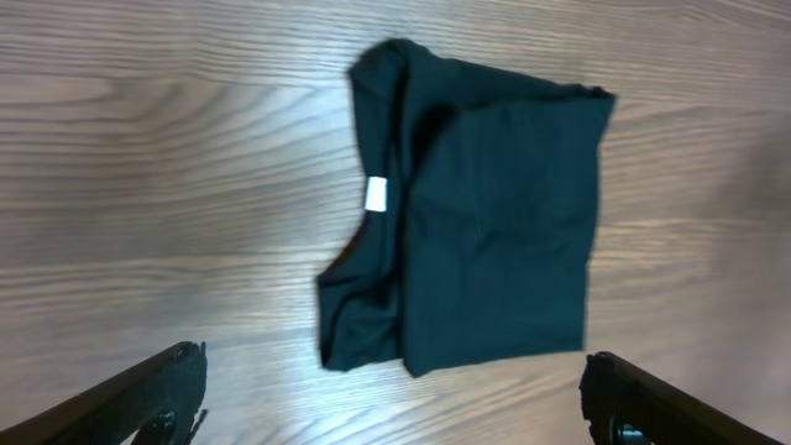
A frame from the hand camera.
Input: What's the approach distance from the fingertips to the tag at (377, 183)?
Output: 22.6 cm
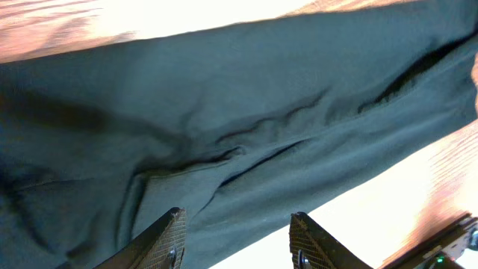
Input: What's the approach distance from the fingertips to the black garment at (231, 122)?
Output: 13.8 cm
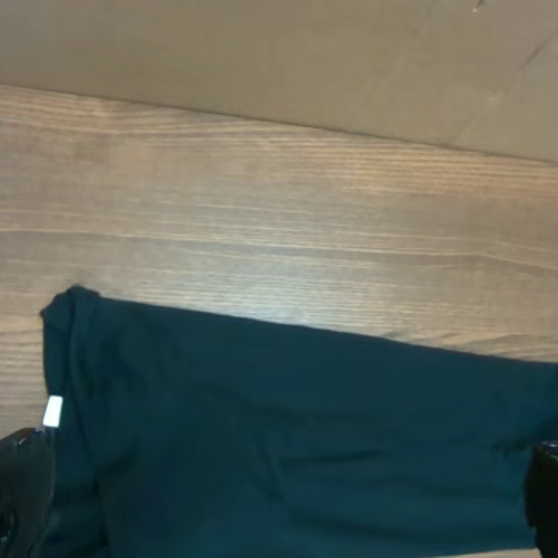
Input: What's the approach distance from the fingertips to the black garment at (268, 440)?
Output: 30.3 cm
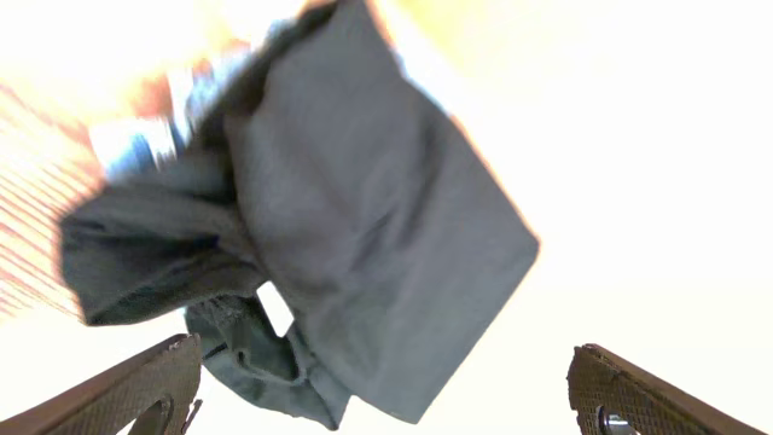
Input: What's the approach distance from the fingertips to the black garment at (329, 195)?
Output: 11.6 cm
